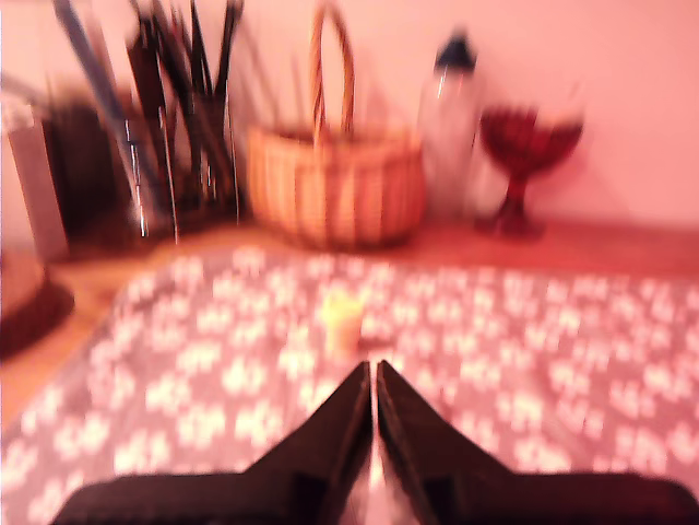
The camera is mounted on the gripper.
distance from camera to the pen holder at (164, 132)?
0.574 metres.
What depth does the camera see the wicker basket at (334, 185) at?
0.532 metres.
Looking at this photo, what's the depth of the paw-print cloth at (546, 360)?
0.408 metres.
I'd like to know which is nearer the camera: the red goblet at (530, 148) or pixel (546, 351).
Pixel (546, 351).
hey which is further back, pixel (409, 200) or pixel (656, 418)
Pixel (409, 200).
Depth of pixel (453, 300) from the viewer?
0.489 metres.
Let me know the depth of pixel (572, 467).
0.310 metres.
